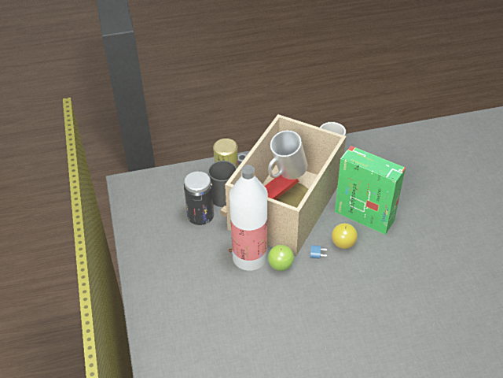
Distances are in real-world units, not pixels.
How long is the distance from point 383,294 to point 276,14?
285.9cm

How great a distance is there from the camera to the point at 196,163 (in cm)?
199.6

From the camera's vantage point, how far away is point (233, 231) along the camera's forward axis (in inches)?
64.75

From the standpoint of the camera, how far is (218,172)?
1880mm

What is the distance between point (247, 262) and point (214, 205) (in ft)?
0.791

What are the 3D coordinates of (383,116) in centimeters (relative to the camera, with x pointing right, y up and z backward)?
(67.9, 37.3, -352.2)

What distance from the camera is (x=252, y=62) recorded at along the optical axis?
385.7 cm

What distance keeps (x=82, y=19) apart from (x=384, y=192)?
3017mm

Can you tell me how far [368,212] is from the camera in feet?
5.846

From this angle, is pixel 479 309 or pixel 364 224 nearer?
pixel 479 309

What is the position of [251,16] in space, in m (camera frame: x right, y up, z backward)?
(0.002, 1.046, -4.183)

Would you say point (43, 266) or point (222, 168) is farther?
point (43, 266)

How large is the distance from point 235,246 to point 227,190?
14.2cm

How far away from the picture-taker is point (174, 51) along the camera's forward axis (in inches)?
155.11

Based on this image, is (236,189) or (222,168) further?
(222,168)

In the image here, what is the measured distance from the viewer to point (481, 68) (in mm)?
3796

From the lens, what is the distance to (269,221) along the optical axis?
171.2 cm
